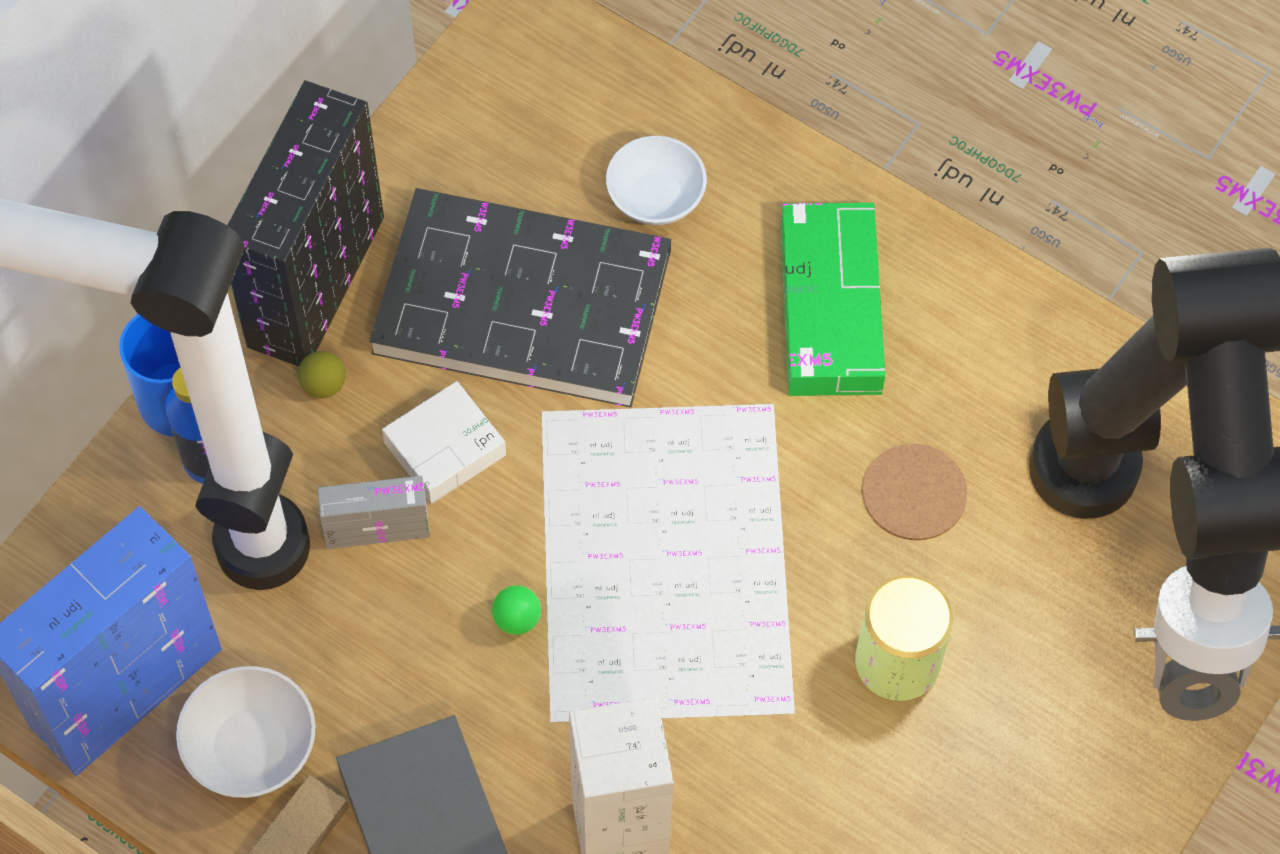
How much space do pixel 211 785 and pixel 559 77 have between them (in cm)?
77.5

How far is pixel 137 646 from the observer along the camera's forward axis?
91.31 inches

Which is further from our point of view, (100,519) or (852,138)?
(852,138)

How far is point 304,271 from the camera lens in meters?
2.465

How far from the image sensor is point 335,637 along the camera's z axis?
2467 millimetres

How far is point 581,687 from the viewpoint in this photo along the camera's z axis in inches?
96.40

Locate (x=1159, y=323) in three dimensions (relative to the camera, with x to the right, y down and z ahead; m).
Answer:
(0.374, -0.075, 2.044)

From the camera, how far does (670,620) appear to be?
2477 mm

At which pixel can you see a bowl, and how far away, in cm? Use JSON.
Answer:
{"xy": [245, 732], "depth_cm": 242.4}

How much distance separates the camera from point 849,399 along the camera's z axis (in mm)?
2572

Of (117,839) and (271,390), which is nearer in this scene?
(271,390)

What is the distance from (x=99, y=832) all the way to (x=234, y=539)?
1.001 meters

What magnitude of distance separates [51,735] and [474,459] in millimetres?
442

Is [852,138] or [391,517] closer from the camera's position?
[391,517]

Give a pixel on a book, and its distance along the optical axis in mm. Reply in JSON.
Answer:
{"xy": [521, 297], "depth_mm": 2587}

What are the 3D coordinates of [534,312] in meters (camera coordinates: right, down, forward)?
(-0.096, -0.104, 2.580)

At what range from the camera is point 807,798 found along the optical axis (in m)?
2.407

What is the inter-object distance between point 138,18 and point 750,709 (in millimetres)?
819

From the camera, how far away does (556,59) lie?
2729mm
